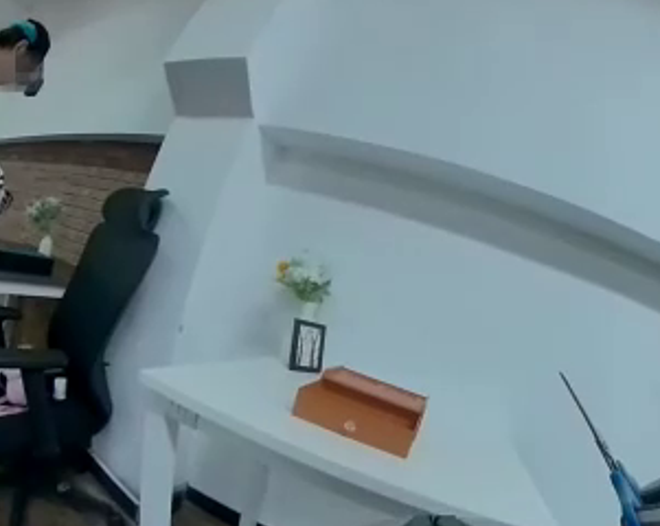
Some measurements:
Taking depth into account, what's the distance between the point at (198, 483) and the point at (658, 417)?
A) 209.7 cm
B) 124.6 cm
A
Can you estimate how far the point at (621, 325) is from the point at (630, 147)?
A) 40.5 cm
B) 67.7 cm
B
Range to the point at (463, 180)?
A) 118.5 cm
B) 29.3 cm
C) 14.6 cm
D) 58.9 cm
A
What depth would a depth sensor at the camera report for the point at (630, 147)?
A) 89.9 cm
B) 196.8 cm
A
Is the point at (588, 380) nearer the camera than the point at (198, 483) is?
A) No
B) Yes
B
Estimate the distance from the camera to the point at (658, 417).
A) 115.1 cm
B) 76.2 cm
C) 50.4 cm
B
